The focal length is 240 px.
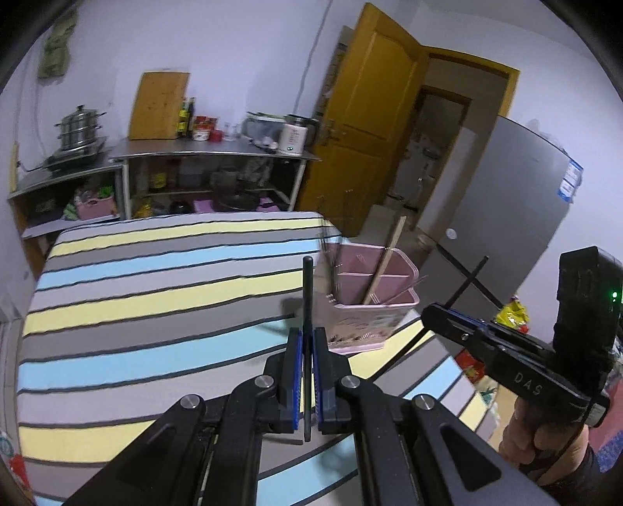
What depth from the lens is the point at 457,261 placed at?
1019 mm

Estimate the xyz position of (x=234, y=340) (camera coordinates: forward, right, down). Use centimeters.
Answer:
(32.4, -10.6, 9.9)

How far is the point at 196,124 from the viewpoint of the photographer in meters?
1.145

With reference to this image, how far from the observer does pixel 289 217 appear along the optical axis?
2.197 feet

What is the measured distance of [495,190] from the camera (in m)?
0.787

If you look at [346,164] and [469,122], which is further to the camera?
[469,122]

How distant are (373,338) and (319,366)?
0.300 meters

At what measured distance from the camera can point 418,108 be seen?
255.3cm

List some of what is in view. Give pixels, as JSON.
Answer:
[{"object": "black chopstick", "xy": [307, 295]}]

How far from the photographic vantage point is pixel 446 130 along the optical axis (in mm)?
2643

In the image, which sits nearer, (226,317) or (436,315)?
(436,315)

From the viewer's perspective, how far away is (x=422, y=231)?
2.897 metres

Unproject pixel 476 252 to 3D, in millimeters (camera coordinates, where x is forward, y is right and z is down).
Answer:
(927, 790, -91)

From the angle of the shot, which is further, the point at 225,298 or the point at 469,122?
the point at 469,122

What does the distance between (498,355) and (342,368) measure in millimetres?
95

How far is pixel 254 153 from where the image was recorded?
3.655 feet

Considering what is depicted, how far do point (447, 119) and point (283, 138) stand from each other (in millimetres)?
2848

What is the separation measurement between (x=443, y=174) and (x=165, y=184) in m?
2.911
